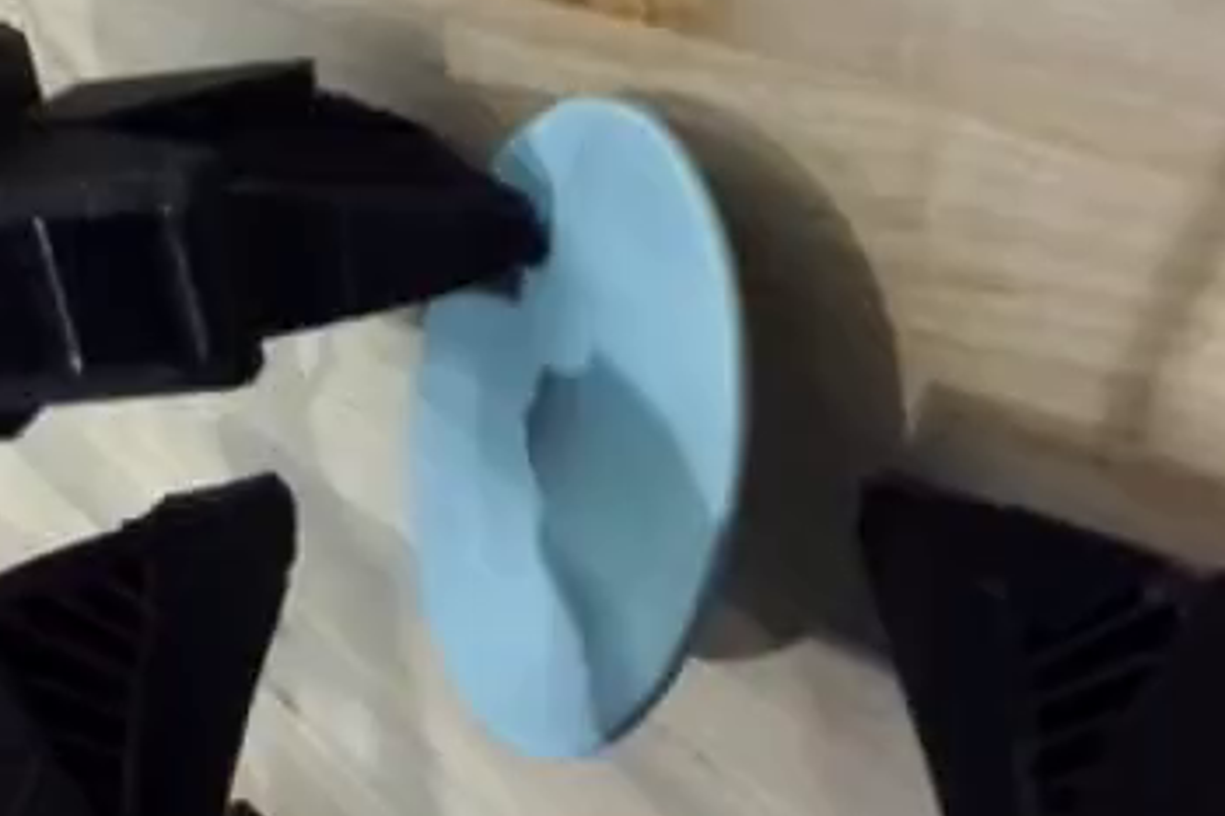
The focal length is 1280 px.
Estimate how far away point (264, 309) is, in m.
0.212
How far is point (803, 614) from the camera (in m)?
0.229
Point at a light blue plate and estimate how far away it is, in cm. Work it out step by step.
Pixel: (575, 450)
Endpoints: (558, 756), (599, 98)
Size in the image = sqrt((599 - 558)^2 + (756 - 98)^2) = 659 px
True size ≈ 11.1 cm
Distance from the camera = focal length * true size / size in the image = 1280 * 11.1 / 659 = 21.6 cm
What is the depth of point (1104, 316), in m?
0.173
